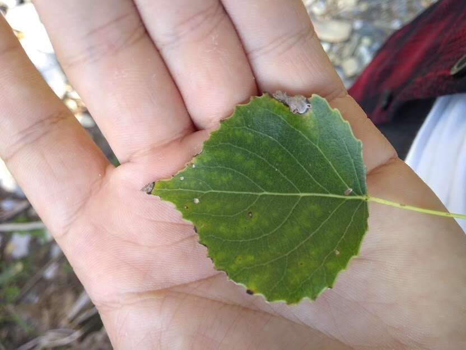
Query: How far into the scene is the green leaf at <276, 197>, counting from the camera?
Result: 16.9cm.
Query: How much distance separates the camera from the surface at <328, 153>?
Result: I'd say 17.2cm.
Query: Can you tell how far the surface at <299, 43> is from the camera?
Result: 19.0cm.
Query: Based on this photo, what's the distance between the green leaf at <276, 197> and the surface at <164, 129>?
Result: The distance is about 3.6cm.
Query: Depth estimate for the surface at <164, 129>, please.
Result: Somewhere near 18.7cm.
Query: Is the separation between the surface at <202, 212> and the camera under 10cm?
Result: no
